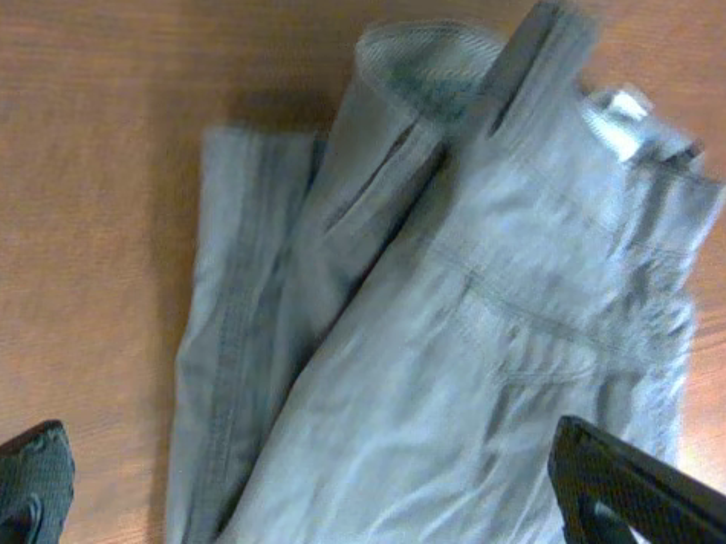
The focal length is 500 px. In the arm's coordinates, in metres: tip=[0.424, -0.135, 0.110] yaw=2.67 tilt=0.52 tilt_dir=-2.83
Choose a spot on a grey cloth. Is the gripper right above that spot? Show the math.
Grey cloth: at (355, 297)
Spot straight below the gripper: (206, 327)
Error right in the image ≈ 0.063 m
Error up in the image ≈ 0.010 m
Image right, in the arm's axes = (cos(yaw), sin(yaw)) = (cos(2.67), sin(2.67)) = (-0.891, 0.454)
Image up, in the arm's axes = (-sin(yaw), cos(yaw)) = (-0.454, -0.891)
Move = error right * image right + error up * image up = 0.063 * (-0.891, 0.454) + 0.010 * (-0.454, -0.891) = (-0.061, 0.020) m
New position = tip + move = (0.424, -0.135) + (-0.061, 0.020) = (0.363, -0.115) m
Length of the move = sqrt((-0.061)^2 + 0.020^2) = 0.064 m
Lined up (within 0.02 m)? 0.064 >= 0.02, so no
